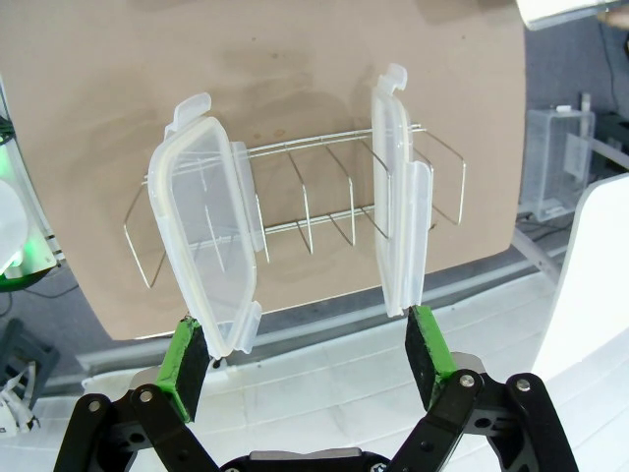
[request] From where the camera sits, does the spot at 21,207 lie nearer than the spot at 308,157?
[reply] nope
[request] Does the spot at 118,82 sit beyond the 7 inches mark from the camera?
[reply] yep
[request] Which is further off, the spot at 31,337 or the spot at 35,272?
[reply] the spot at 31,337
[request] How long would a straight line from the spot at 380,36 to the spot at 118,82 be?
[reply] 10.6 inches
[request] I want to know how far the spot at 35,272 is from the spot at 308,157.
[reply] 20.9 inches
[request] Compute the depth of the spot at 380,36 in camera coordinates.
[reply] 12.6 inches
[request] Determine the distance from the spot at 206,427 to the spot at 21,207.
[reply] 50.4 inches
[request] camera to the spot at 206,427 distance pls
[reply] 53.9 inches
